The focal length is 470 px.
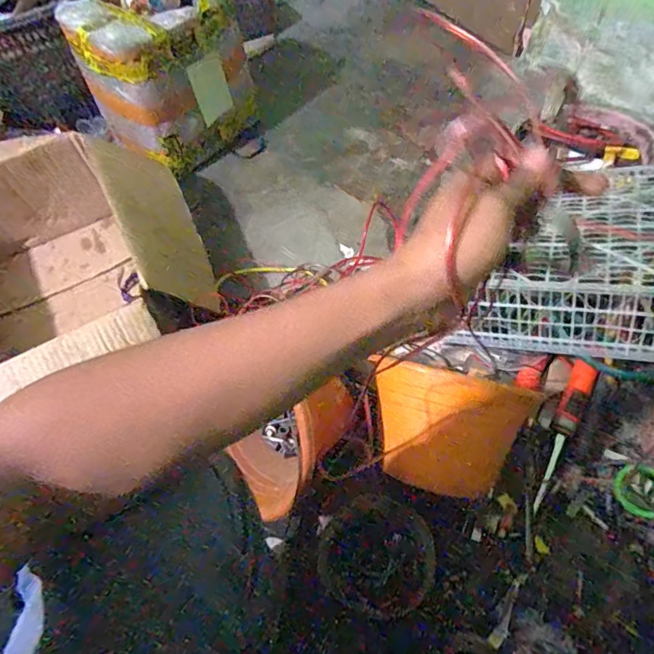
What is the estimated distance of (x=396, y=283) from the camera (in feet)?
0.877

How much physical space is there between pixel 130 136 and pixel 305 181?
0.405 meters

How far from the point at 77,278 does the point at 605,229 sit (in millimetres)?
1005

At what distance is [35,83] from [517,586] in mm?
1452

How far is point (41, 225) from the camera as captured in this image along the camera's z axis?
1038 millimetres

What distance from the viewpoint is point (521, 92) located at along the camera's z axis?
1266mm

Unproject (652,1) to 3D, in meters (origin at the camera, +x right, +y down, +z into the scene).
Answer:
(0.713, -0.714, 0.962)

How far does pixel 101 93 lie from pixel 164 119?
0.423ft

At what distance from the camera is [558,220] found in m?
0.731

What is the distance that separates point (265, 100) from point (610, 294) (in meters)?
0.948

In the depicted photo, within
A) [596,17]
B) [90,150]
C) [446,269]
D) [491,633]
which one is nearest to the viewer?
[446,269]

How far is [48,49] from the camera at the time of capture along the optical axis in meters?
1.108

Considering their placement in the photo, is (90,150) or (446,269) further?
(90,150)

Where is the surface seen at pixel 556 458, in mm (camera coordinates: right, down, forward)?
(357, 204, 714)

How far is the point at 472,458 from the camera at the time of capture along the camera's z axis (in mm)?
694

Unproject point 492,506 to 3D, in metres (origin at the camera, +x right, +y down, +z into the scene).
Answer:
(0.249, 0.268, 0.696)

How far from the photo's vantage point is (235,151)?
1.202 m

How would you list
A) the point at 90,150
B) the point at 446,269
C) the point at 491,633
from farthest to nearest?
the point at 90,150 → the point at 491,633 → the point at 446,269

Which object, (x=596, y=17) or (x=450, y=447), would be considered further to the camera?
(x=596, y=17)

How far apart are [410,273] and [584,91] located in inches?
47.72

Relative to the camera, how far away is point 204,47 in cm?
100.6

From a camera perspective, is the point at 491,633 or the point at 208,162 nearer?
the point at 491,633

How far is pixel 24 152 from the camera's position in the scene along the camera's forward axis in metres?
0.934
